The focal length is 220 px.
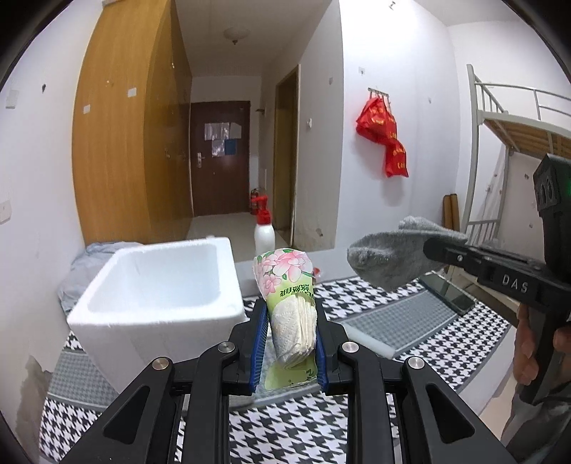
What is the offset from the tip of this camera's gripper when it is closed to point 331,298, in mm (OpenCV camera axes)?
(93, 70, 318)

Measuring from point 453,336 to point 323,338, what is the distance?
402 millimetres

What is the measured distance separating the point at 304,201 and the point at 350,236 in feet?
2.117

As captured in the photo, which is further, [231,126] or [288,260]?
[231,126]

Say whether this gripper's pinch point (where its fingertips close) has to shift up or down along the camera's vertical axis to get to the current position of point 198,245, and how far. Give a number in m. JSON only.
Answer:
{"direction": "up", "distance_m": 0.038}

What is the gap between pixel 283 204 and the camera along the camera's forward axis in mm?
2959

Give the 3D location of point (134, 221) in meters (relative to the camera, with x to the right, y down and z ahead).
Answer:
(-0.996, -0.178, 1.172)

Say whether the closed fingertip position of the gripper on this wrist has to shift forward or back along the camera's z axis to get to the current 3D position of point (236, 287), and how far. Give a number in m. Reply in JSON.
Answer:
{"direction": "forward", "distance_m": 0.067}

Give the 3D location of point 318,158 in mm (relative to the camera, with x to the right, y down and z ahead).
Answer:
(255, -723, 1650)

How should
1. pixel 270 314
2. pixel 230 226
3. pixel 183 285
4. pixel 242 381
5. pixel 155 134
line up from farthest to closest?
pixel 230 226 → pixel 155 134 → pixel 183 285 → pixel 270 314 → pixel 242 381

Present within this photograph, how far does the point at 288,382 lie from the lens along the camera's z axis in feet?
0.320

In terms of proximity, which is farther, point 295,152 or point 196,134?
point 196,134

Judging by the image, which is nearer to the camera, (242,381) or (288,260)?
(242,381)

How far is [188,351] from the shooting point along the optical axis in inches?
6.38

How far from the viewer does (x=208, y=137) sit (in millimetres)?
3227

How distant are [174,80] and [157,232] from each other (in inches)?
63.99

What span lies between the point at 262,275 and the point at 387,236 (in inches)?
5.02

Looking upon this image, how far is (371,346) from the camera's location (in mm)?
311

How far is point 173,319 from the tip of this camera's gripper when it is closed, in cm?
9.2

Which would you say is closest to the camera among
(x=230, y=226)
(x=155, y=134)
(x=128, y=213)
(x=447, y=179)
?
(x=128, y=213)

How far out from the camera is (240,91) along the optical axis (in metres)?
3.054

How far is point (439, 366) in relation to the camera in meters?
0.255

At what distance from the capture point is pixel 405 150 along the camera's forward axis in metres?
1.477

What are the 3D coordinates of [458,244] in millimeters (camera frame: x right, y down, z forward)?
(147, -3, 148)

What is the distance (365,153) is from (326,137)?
328 millimetres

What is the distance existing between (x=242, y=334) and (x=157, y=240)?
157.7cm

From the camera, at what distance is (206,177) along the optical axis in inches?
137.60
